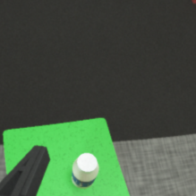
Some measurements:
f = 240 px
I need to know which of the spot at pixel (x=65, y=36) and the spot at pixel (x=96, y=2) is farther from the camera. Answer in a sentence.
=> Of the two, the spot at pixel (x=65, y=36) and the spot at pixel (x=96, y=2), the farther is the spot at pixel (x=96, y=2).
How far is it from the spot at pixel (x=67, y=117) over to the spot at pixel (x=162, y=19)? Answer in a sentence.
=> The estimated distance from the spot at pixel (x=162, y=19) to the spot at pixel (x=67, y=117) is 1.12 m.
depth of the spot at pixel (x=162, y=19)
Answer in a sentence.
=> The distance between the lens and the spot at pixel (x=162, y=19) is 1.78 m.
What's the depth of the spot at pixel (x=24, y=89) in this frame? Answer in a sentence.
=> The spot at pixel (x=24, y=89) appears at a camera distance of 1.26 m.
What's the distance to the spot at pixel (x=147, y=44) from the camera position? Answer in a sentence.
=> From where the picture was taken, the spot at pixel (x=147, y=44) is about 1.59 m away.
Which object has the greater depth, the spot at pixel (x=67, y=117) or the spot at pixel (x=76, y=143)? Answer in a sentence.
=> Comparing the spot at pixel (x=76, y=143) and the spot at pixel (x=67, y=117), the more distant object is the spot at pixel (x=67, y=117).
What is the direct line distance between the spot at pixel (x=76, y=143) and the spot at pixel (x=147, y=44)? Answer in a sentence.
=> The straight-line distance between the spot at pixel (x=76, y=143) and the spot at pixel (x=147, y=44) is 1.25 m.
